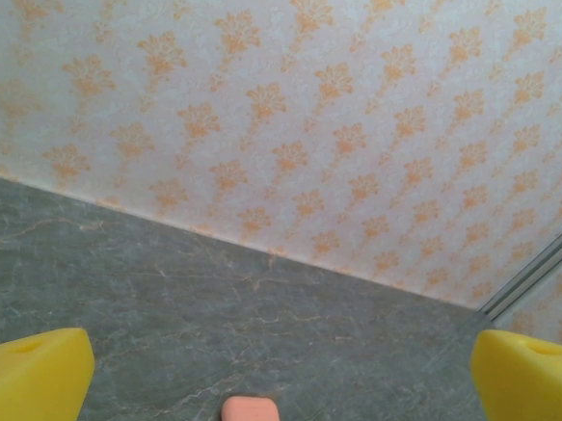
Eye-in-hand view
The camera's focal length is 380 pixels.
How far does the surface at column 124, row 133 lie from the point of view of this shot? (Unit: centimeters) 50.3 centimeters.
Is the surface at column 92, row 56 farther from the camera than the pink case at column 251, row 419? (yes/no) Yes.
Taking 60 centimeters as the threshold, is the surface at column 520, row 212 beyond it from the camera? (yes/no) Yes.
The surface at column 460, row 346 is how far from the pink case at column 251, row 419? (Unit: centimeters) 48.7 centimeters.
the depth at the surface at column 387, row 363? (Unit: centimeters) 55.7 centimeters.
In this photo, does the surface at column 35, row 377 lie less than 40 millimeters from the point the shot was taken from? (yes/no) No.
